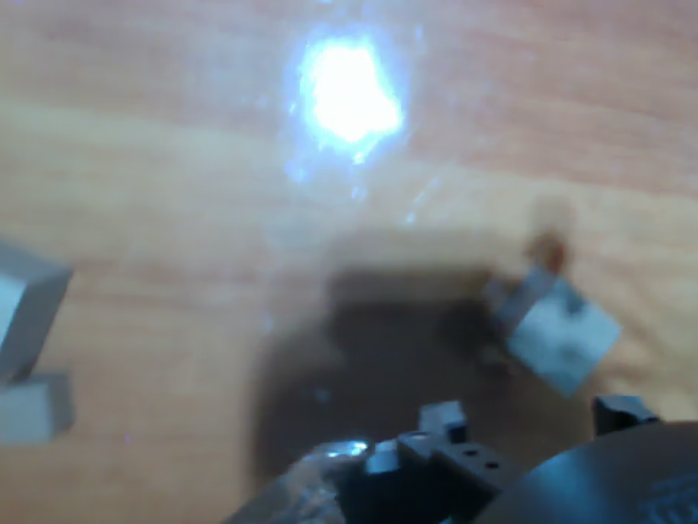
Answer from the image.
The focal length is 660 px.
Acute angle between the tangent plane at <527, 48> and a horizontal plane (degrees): 0
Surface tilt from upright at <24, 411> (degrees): 87
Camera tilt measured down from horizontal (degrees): 83
